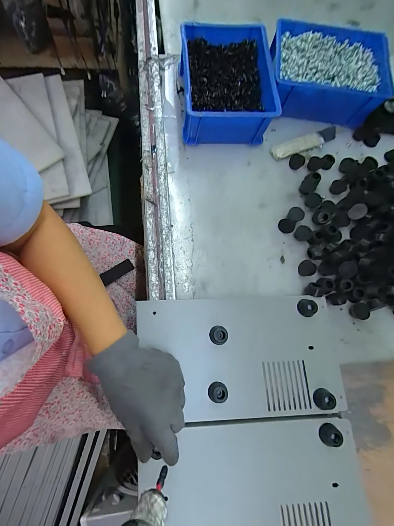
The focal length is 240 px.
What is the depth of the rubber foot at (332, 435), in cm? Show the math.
Endpoints: (318, 434), (342, 434)
Physical size ≈ 3.0 cm
Apparent size = 342 − 318 = 24 px
Distance = focal length × physical size / apparent size = 240 × 3.0 / 24 = 30.0 cm
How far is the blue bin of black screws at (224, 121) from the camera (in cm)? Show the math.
Endpoints: (230, 24), (230, 143)
Physical size ≈ 20.7 cm
Apparent size = 143 − 24 = 119 px
Distance = focal length × physical size / apparent size = 240 × 20.7 / 119 = 41.7 cm
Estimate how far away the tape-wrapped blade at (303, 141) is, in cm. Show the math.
Endpoints: (271, 155), (336, 133)
Physical size ≈ 12.3 cm
Apparent size = √((336 − 271)² + (155 − 133)²) = 69 px
Distance = focal length × physical size / apparent size = 240 × 12.3 / 69 = 42.8 cm
